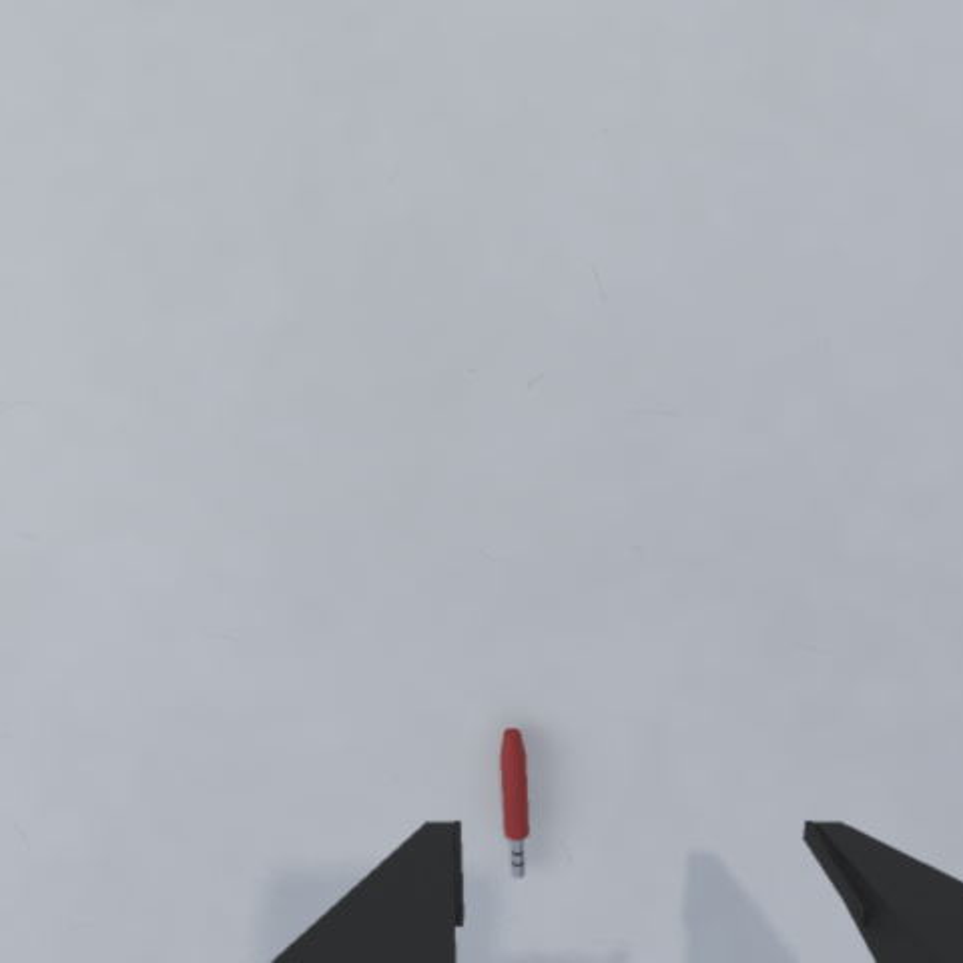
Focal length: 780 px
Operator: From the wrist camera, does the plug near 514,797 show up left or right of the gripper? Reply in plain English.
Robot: To bring the tool in line with the plug near 514,797, nudge it left.
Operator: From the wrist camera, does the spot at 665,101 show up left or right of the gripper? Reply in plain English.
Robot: To bring the tool in line with the spot at 665,101, nudge it right.
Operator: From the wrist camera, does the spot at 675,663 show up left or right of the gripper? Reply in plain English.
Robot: To bring the tool in line with the spot at 675,663, nudge it right.
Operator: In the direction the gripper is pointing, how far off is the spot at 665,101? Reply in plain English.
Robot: The fingertips would draw even with the spot at 665,101 after a forward move of 59 millimetres.
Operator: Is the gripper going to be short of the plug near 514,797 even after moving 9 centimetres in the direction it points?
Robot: No
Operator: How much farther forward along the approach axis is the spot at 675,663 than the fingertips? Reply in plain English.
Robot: Moving straight along its axis, the tool tip reaches the level of the spot at 675,663 after 59 millimetres.
